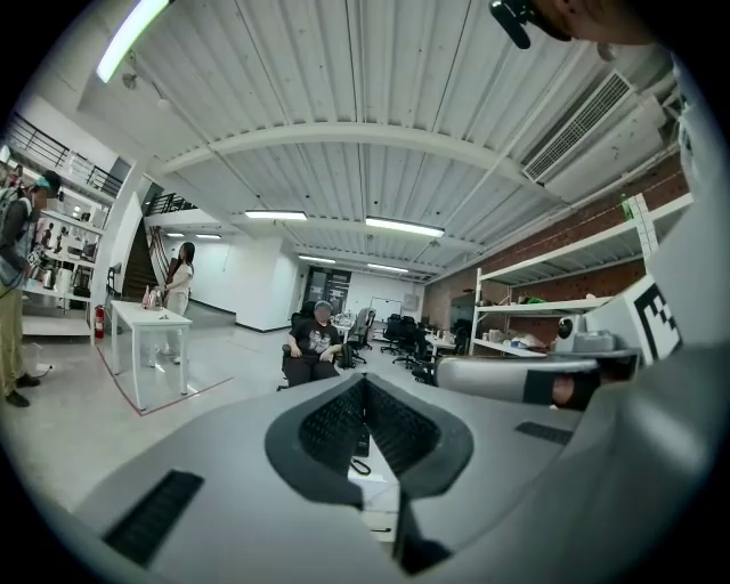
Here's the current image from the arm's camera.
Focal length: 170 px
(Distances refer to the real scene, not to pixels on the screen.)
What's the as-the-crow-flies distance from the point at <348, 293> to the point at <261, 171>? Reply in plain English.
Answer: The distance is about 13.0 feet.
the depth at the point at <348, 293>? Reply in plain English.
Answer: 17.6 feet from the camera.
What is the depth value of the point at <500, 232>? Reply in plain English.
Answer: It's about 8.2 feet away.
